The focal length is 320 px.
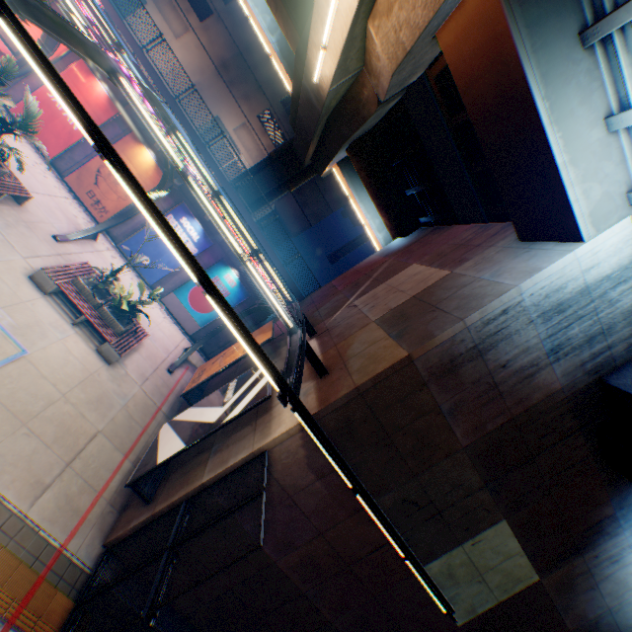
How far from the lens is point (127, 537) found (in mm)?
7883

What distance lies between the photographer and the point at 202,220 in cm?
1745

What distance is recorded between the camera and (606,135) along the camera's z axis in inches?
270

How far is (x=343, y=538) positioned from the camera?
8766mm

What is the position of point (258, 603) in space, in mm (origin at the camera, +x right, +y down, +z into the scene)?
(-1647, 8206, 9008)

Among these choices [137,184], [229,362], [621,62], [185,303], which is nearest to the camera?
[137,184]

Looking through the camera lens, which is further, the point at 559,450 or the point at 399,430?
the point at 559,450

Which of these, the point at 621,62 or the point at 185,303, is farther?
the point at 185,303

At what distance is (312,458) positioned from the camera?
8.02m

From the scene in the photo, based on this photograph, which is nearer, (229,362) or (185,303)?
(229,362)

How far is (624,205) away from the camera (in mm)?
7312

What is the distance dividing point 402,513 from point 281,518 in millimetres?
3332

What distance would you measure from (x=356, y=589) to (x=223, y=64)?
43.3 metres

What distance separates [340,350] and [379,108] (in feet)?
32.5

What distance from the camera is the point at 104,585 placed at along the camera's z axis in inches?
266

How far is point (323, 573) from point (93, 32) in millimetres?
14313

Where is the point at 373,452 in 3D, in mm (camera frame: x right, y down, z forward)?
(1494, 3537, 8172)

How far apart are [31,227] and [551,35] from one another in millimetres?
16930

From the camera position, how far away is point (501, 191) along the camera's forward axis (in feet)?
29.2

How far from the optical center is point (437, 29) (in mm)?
7449

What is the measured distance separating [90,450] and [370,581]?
900cm

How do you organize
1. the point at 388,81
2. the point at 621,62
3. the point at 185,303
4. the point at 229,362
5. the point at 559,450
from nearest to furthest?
the point at 621,62, the point at 559,450, the point at 388,81, the point at 229,362, the point at 185,303

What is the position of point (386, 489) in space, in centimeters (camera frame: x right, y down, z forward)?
(190, 467, 851)
